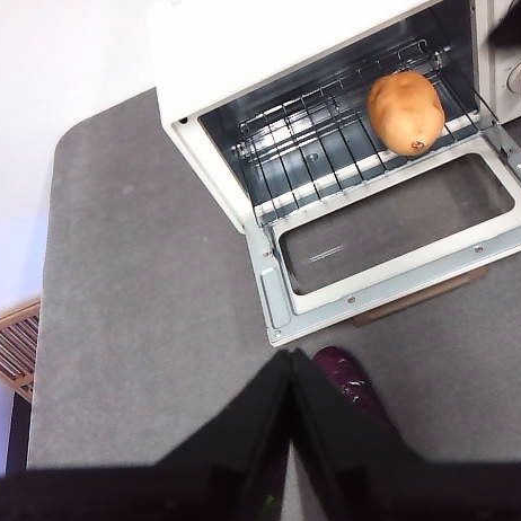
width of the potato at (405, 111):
6.8 centimeters
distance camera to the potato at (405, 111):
48.1 centimeters
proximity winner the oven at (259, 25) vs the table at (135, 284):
The oven
